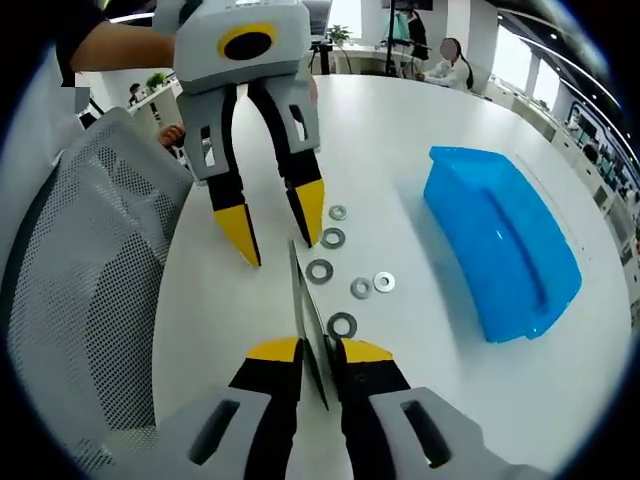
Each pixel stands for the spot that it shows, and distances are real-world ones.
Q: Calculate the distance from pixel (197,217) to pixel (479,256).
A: That's roughly 252mm.
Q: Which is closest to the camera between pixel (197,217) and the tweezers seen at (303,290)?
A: That would be the tweezers seen at (303,290).
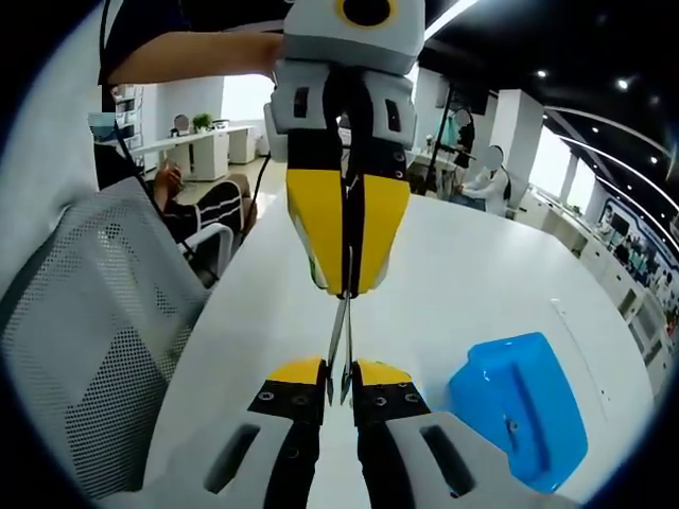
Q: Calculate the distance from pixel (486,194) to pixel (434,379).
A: That's roughly 2167mm.
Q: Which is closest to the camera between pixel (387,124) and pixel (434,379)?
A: That would be pixel (387,124).
